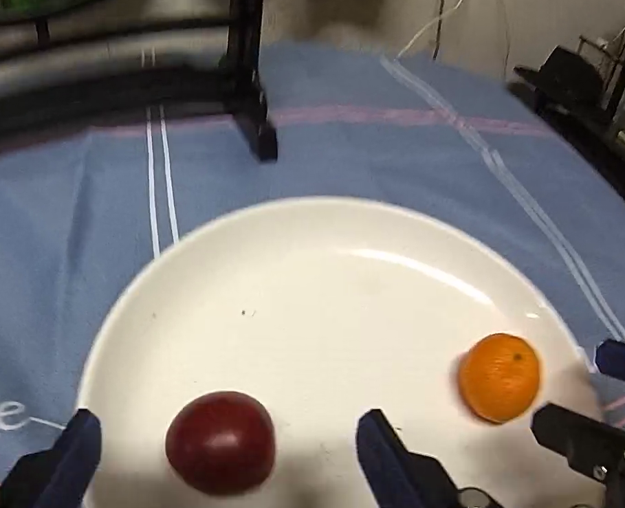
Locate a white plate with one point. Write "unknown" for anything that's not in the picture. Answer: (295, 278)
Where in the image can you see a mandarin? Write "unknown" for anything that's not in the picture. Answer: (500, 377)
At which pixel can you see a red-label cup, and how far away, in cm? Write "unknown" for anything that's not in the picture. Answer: unknown
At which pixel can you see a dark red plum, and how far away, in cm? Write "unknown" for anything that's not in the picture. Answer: (219, 451), 13 centimeters
